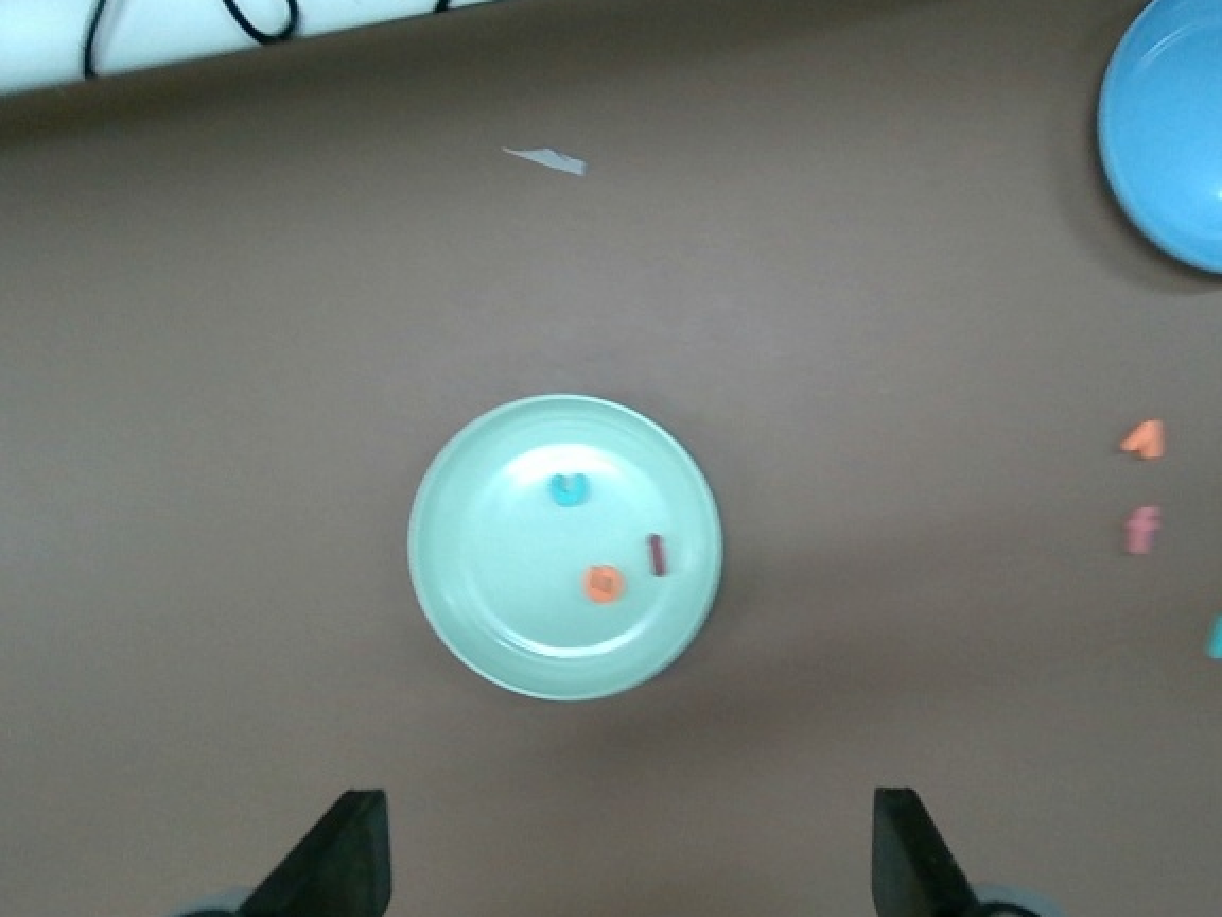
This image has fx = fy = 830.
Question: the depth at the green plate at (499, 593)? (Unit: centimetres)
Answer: 54.6 cm.

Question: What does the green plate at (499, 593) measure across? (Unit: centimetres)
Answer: 20.2 cm.

